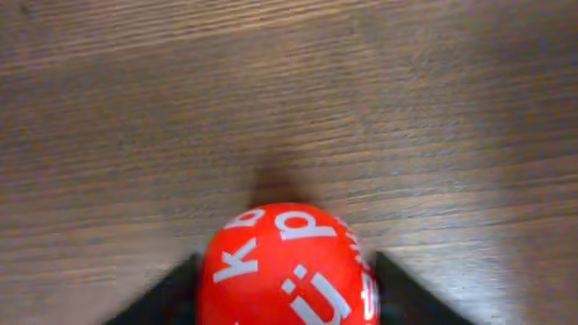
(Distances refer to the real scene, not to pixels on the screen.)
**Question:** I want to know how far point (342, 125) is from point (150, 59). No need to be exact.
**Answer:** approx 10 centimeters

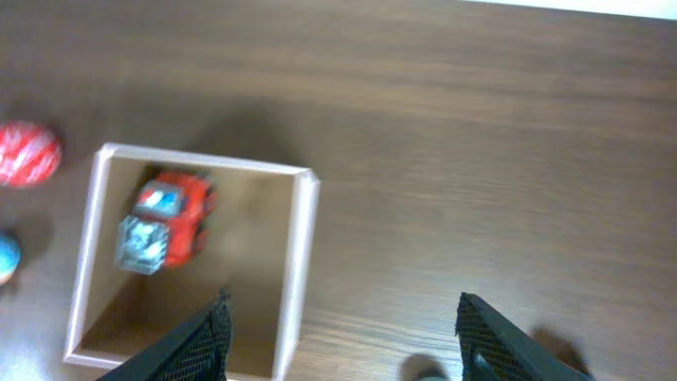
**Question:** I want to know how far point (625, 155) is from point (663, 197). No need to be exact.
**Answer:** approx 6 centimeters

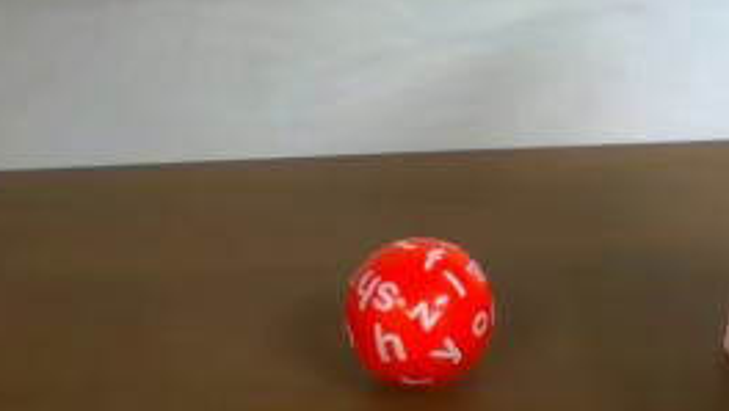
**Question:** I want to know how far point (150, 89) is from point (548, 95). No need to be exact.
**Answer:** approx 28 centimeters

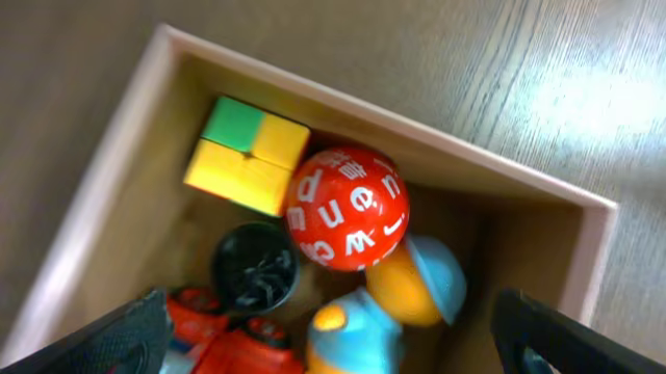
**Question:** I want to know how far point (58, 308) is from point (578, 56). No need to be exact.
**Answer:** approx 34 centimeters

